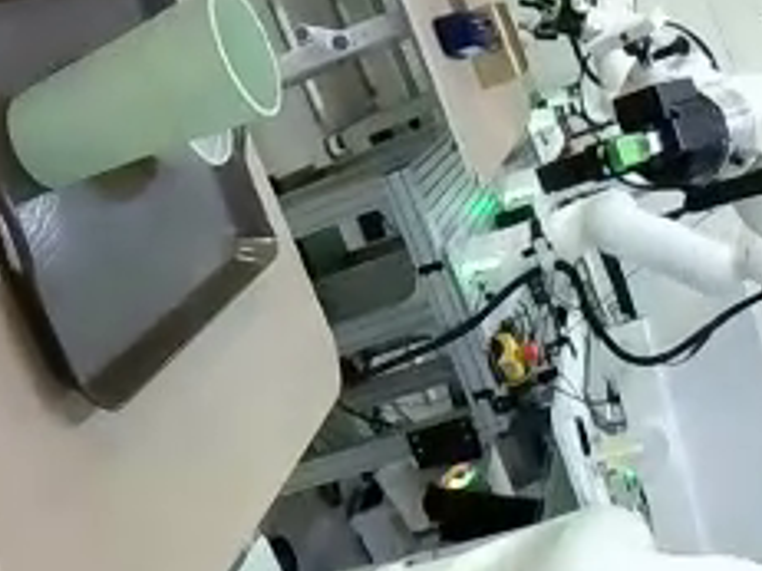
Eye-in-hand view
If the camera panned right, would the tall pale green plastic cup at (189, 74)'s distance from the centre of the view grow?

yes

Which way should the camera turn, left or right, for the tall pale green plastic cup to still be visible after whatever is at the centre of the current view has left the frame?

left

